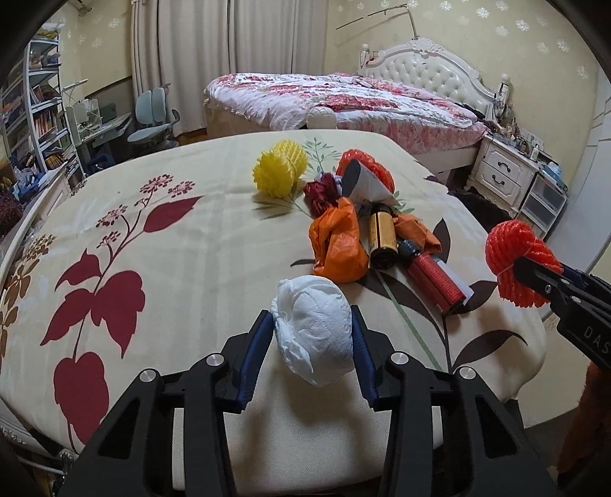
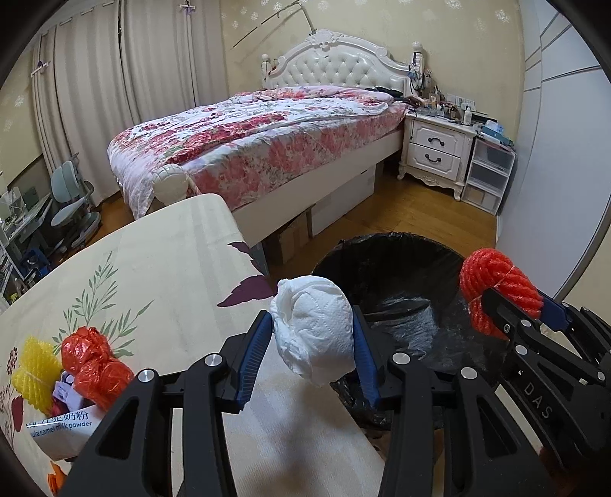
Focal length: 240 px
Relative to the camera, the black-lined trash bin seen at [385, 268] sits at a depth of 365 mm.
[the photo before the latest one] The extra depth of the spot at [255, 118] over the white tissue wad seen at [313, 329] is 694 mm.
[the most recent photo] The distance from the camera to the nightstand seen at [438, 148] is 1349 mm.
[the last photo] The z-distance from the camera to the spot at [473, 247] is 1110 mm.
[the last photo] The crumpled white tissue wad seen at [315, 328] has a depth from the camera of 98 mm.
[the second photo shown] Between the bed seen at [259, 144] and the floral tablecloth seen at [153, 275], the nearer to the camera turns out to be the floral tablecloth.
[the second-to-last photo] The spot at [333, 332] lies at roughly 99 mm from the camera.
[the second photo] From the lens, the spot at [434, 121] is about 1232 mm away.
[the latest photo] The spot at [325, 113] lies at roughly 901 mm from the camera.
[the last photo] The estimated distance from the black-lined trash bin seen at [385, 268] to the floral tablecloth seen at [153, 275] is 328 mm.
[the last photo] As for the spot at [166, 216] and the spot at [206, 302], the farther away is the spot at [166, 216].
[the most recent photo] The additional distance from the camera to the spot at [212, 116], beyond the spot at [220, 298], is 836 mm.
